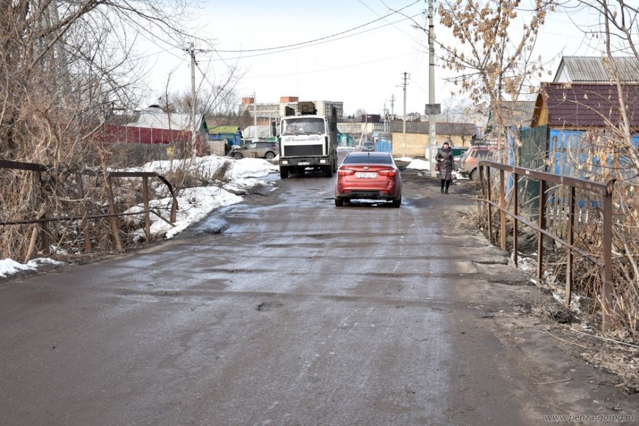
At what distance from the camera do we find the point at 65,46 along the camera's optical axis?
44.2ft

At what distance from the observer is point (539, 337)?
536cm

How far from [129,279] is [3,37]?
5.85m

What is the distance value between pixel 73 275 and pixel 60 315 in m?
2.10

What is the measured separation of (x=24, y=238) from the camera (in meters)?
9.51

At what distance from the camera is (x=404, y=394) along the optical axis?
4160mm

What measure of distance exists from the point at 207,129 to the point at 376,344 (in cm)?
1609

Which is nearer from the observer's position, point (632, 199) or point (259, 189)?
point (632, 199)

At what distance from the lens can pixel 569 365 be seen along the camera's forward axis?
464cm

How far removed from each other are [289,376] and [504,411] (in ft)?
4.85

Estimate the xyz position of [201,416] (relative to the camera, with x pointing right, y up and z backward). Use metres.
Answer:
(-0.71, -1.22, -3.81)

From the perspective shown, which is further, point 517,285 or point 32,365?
point 517,285

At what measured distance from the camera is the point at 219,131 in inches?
3054

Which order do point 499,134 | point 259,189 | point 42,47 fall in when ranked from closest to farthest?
point 42,47 → point 499,134 → point 259,189

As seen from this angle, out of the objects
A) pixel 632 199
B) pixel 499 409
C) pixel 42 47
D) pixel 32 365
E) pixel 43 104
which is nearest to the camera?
pixel 499 409

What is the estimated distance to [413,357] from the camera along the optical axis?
4898mm

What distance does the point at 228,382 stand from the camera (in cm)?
436

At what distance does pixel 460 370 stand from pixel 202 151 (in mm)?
16206

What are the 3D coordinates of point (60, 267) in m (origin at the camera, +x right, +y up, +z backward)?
(-3.59, -0.75, -8.80)

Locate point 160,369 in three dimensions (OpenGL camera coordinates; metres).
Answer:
(-1.16, -1.14, -4.62)

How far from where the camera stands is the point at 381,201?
19.6 metres

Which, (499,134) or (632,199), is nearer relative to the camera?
(632,199)

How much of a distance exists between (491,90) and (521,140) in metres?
1.48
